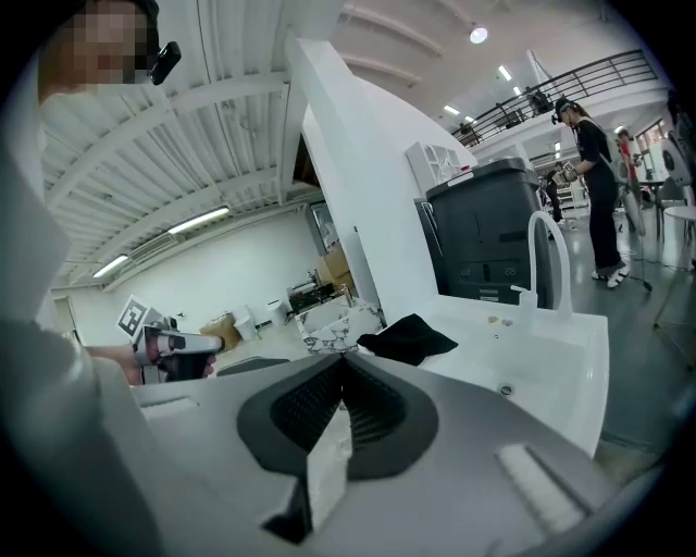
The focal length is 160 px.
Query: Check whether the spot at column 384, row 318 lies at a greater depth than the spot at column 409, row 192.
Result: Yes.
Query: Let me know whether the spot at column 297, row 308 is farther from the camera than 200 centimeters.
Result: No.
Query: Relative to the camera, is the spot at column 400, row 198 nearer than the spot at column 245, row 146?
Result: Yes.
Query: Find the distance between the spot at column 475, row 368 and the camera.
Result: 36.4 centimeters.
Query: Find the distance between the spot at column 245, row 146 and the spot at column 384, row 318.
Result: 259.6 centimeters.
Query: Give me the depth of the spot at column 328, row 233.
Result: 247.4 centimeters.
